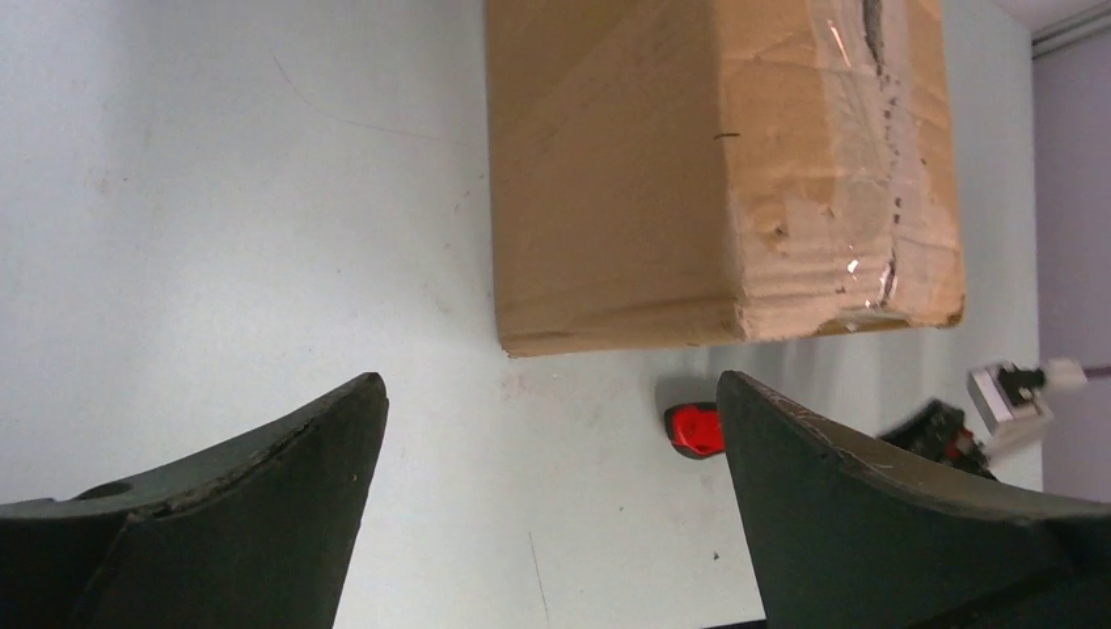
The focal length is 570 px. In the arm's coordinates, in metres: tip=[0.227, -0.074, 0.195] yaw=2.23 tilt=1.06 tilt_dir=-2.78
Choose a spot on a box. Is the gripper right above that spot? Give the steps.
Box: at (723, 180)
Going straight down, the gripper lands at: (395, 377)
Error right in the image: about 0.055 m
Error up in the image: about 0.061 m
Image right, in the arm's axes = (cos(yaw), sin(yaw)) = (cos(2.23), sin(2.23)) = (-0.612, 0.790)
Image up, in the arm's axes = (-sin(yaw), cos(yaw)) = (-0.790, -0.612)
Move = error right * image right + error up * image up = 0.055 * (-0.612, 0.790) + 0.061 * (-0.790, -0.612) = (-0.082, 0.006) m
Target = tip + move = (0.227, -0.074) + (-0.082, 0.006) = (0.145, -0.068) m
Length of the move = sqrt((-0.082)^2 + 0.006^2) = 0.082 m
Lined up (within 0.02 m)? 0.082 >= 0.02, so no
